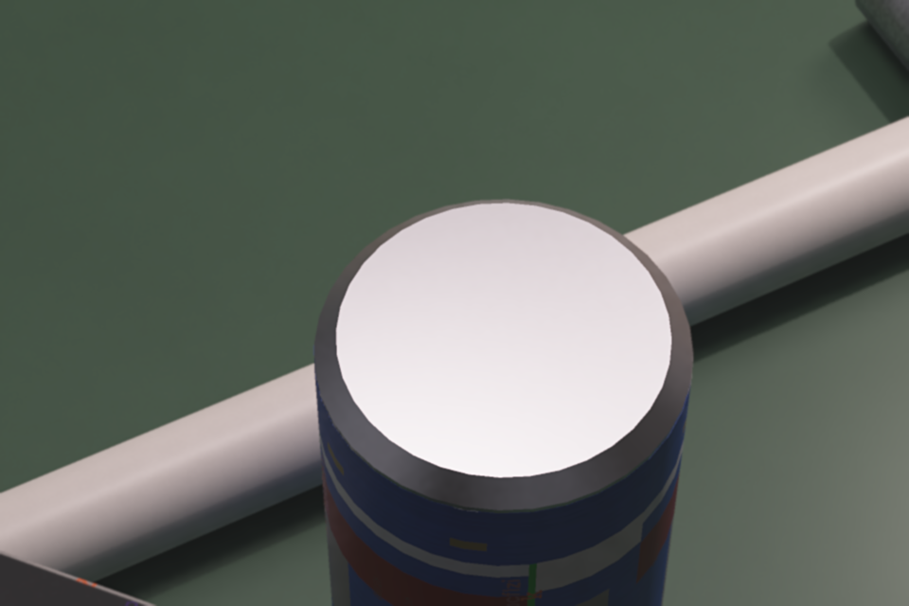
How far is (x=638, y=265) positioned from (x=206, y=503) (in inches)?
5.28

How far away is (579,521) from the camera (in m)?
0.450

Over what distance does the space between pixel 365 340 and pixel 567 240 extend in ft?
0.136

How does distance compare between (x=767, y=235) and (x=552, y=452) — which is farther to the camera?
(x=767, y=235)

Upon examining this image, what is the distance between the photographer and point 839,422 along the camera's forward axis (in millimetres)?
594

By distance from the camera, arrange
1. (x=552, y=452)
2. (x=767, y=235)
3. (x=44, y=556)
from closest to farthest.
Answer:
(x=552, y=452) < (x=44, y=556) < (x=767, y=235)

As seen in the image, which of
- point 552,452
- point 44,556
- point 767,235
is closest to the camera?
point 552,452

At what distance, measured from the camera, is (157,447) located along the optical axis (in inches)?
22.02

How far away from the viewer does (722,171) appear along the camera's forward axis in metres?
0.636

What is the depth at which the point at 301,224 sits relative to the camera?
2.055ft

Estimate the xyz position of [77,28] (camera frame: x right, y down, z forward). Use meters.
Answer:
(-0.094, -0.069, 0.663)

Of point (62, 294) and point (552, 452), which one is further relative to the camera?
point (62, 294)

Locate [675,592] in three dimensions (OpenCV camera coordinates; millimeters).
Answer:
(47, 62, 568)

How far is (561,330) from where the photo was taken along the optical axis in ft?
1.505

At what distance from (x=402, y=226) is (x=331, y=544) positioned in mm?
64

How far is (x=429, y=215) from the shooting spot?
47.5 cm

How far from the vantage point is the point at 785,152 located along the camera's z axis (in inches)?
25.17

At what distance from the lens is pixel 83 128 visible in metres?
0.644

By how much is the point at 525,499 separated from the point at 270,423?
13.1 cm

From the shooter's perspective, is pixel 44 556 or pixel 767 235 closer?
pixel 44 556

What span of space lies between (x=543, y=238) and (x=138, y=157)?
19.3cm

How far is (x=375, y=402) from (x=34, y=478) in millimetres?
158

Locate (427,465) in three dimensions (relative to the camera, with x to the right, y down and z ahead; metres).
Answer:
(-0.005, 0.027, 0.443)
